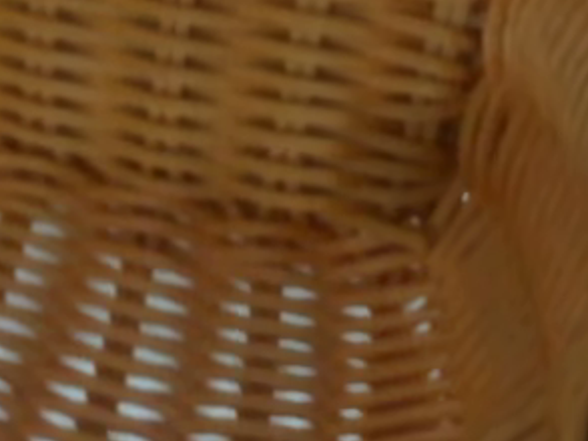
[INFO] measured depth of the spot at pixel [424, 167] (centimetres): 20.8
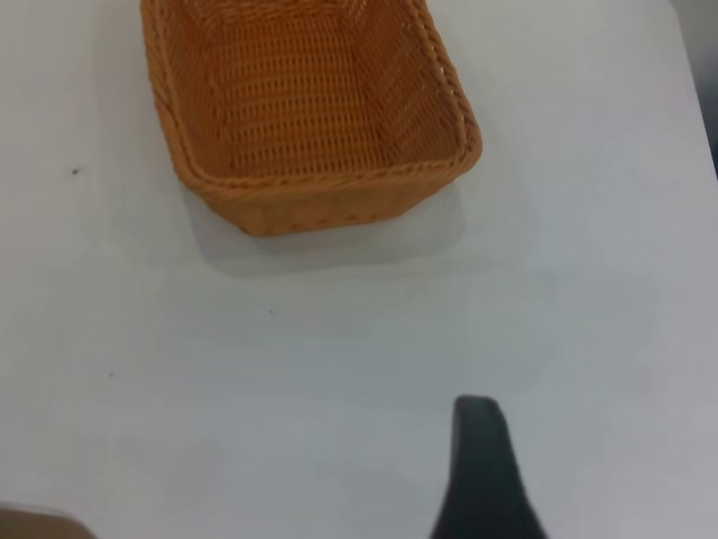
[INFO] measured depth of the spot at pixel [296, 230] (centimetres): 49.6
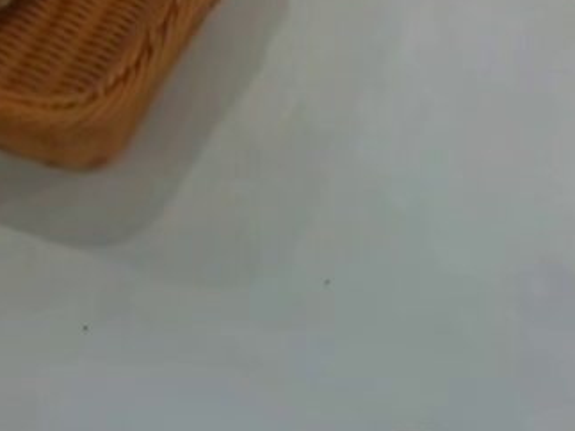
[INFO] measured depth of the spot at pixel [267, 421] (centimetres): 44.9
